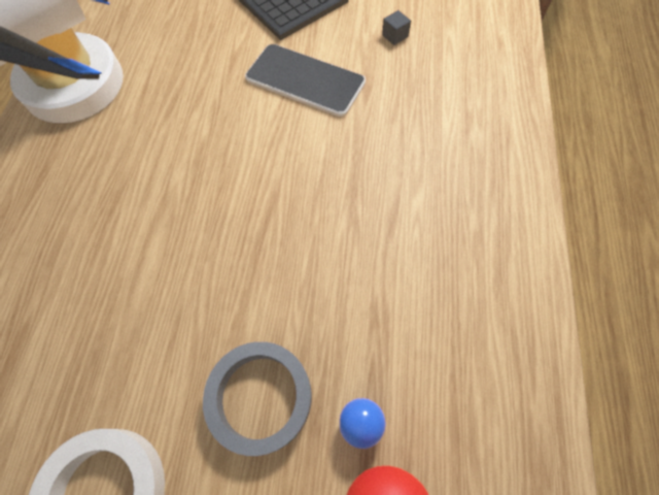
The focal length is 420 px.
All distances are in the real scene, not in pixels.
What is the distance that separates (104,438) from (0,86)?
5.496ft

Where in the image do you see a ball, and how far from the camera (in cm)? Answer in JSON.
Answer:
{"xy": [361, 423], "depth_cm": 36.9}

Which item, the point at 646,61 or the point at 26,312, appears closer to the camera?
the point at 26,312

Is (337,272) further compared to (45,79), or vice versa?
(45,79)

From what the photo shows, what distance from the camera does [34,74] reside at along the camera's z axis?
52.5cm

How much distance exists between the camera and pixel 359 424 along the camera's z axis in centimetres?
36.9

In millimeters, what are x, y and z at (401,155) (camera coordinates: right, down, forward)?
(91, -117, 534)

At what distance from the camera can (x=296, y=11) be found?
24.43 inches

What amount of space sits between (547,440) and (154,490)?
0.362m

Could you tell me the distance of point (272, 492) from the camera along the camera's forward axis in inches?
15.22

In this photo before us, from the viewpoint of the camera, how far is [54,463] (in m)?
0.379

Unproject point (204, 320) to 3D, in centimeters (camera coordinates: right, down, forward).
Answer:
(-13.5, 7.8, 45.3)

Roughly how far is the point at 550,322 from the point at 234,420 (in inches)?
13.37

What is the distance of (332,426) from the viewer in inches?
16.06

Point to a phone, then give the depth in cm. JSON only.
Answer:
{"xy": [306, 79], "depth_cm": 57.8}

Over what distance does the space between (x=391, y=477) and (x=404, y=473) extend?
0.014m

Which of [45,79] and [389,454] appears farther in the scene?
[45,79]

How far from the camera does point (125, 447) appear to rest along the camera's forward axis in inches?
15.08

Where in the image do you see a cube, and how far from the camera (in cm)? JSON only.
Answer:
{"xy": [395, 27], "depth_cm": 58.6}

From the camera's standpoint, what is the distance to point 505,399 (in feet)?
1.357
